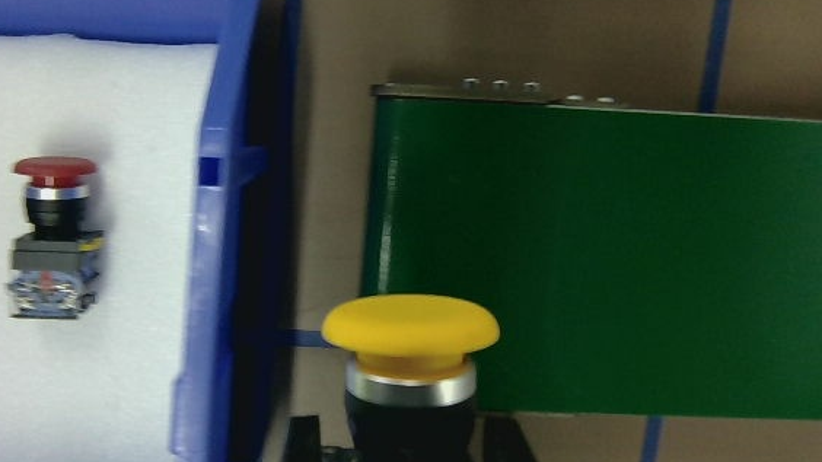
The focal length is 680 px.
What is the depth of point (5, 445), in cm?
37.0
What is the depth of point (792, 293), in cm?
33.3
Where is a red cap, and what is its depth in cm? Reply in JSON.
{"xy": [53, 171], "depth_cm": 31.7}
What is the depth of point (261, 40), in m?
0.374
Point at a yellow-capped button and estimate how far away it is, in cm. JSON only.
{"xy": [402, 335], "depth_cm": 15.3}
